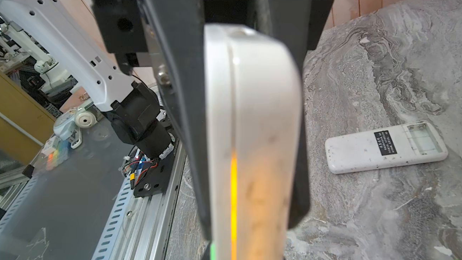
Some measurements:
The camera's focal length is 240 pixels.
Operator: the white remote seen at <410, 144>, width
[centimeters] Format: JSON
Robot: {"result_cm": 5.2}
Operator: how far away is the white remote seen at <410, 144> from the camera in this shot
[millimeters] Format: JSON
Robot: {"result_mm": 295}
